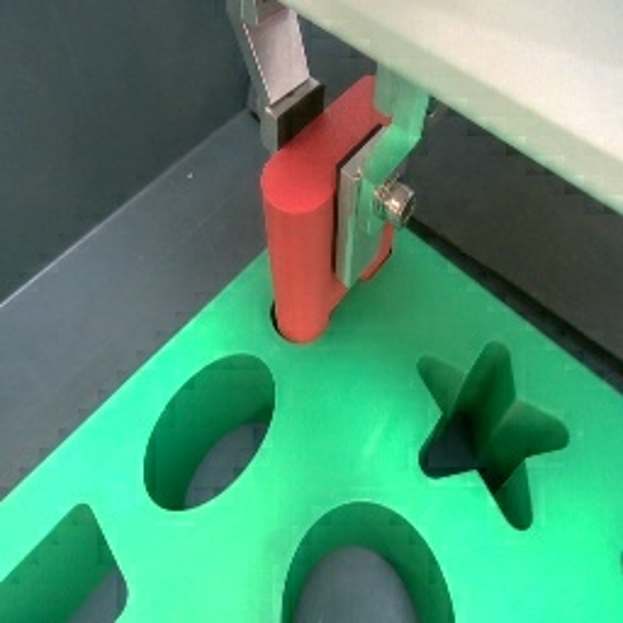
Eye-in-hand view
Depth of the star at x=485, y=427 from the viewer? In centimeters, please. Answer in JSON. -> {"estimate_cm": 17.2}
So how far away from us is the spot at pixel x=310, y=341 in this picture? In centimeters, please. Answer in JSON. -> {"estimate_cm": 16.0}
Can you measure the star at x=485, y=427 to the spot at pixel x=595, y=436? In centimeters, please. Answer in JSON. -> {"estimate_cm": 4.2}
